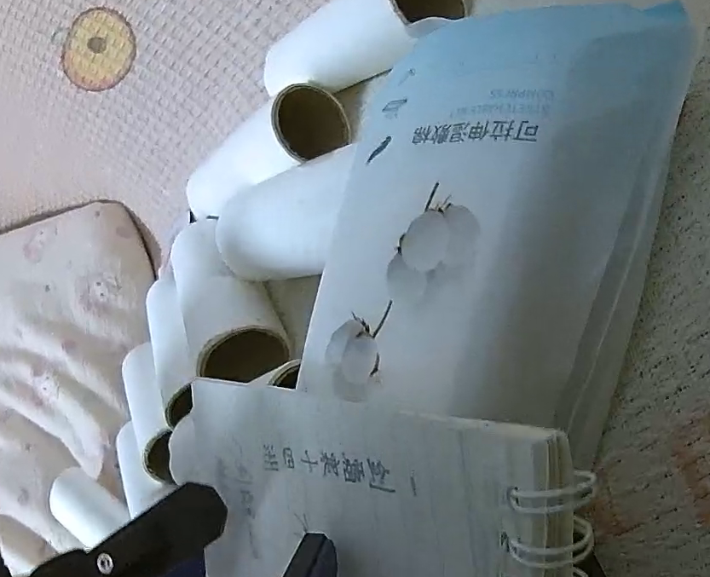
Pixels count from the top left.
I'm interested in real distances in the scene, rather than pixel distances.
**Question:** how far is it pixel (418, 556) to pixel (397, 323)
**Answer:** Roughly 52 mm.

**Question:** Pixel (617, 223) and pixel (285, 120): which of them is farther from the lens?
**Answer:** It's pixel (285, 120).

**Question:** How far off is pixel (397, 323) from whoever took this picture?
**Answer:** 118 mm from the camera.

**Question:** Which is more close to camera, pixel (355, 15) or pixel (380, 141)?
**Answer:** Pixel (380, 141) sits closer.

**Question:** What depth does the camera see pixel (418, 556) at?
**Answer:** Approximately 97 mm.

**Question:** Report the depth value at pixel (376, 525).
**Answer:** Around 106 mm.

